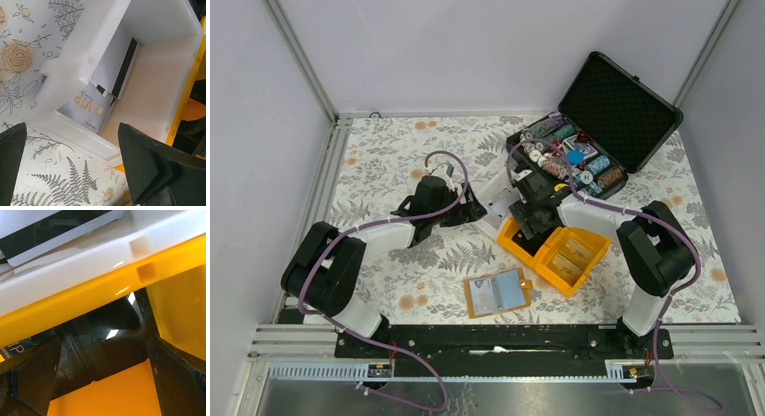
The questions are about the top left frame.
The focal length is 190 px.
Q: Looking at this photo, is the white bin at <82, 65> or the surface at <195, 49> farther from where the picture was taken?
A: Farther: the surface at <195, 49>
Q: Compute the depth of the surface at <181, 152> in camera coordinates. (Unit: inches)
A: Close to 3.7 inches.
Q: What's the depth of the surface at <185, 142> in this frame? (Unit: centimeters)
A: Close to 22.6 centimeters.
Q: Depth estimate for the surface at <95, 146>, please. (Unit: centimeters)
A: Maybe 18.1 centimeters.
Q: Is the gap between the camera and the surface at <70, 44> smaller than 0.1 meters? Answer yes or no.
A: No.
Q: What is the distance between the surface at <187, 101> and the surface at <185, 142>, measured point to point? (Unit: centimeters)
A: My estimate is 5.0 centimeters.
